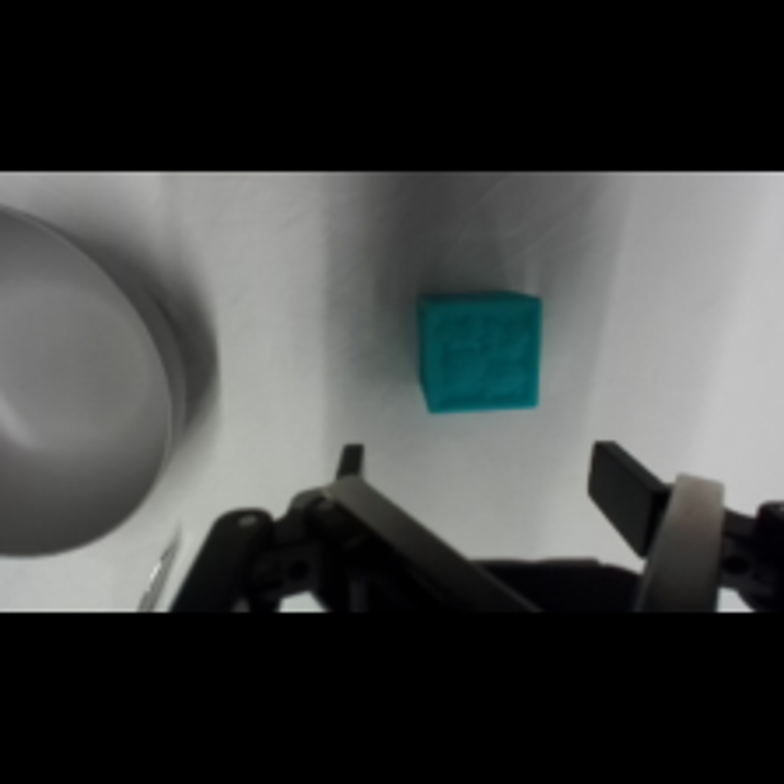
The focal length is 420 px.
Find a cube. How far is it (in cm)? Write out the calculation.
Pixel: (477, 351)
Opposite edges: (421, 351), (540, 351)
Apparent size = 540 - 421 = 119 px
True size ~ 5.7 cm
Distance = focal length * true size / apparent size = 420 * 5.7 / 119 = 20.1 cm
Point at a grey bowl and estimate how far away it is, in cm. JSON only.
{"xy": [71, 386], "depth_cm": 25.2}
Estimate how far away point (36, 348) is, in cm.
24.6
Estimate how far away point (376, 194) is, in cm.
22.8
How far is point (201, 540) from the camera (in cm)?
28.4
